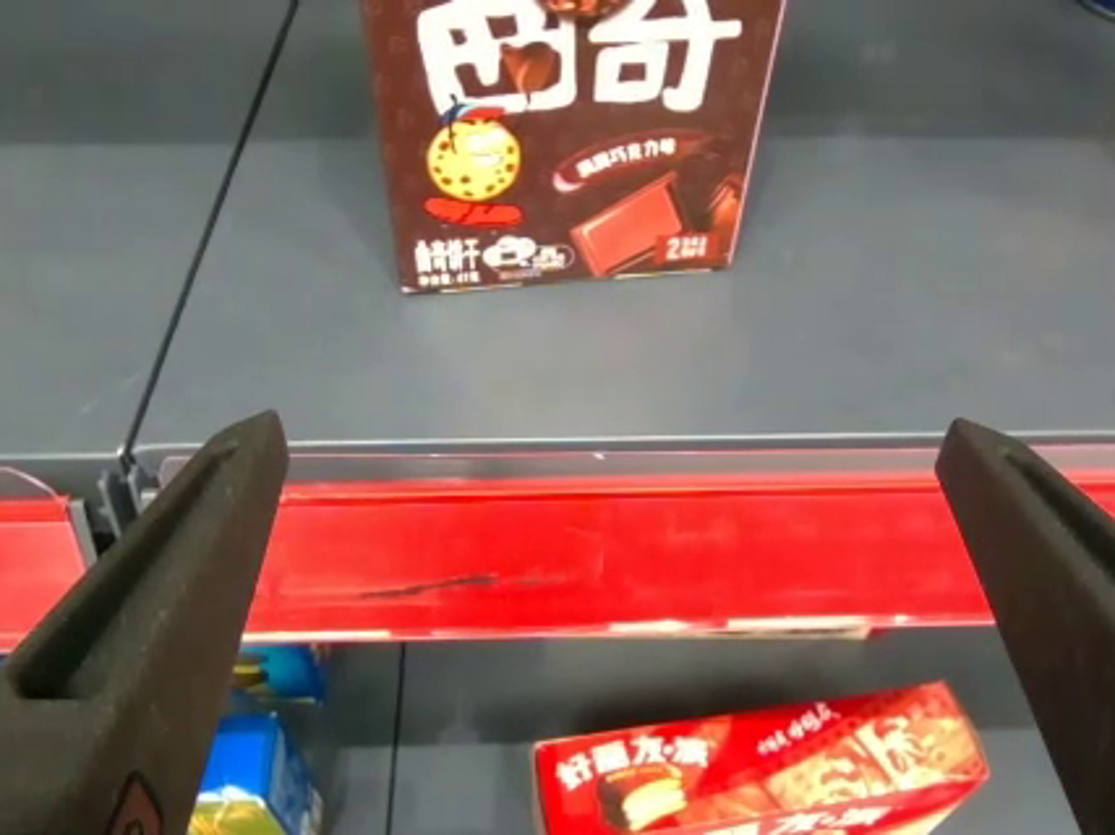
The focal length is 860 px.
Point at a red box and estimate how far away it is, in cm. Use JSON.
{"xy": [758, 784], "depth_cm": 46.2}
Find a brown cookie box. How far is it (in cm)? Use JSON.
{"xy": [573, 131], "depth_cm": 20.6}
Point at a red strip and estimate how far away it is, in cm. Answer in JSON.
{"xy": [562, 546], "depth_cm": 21.2}
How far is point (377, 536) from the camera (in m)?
0.207
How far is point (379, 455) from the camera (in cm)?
20.5
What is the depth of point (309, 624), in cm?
21.6
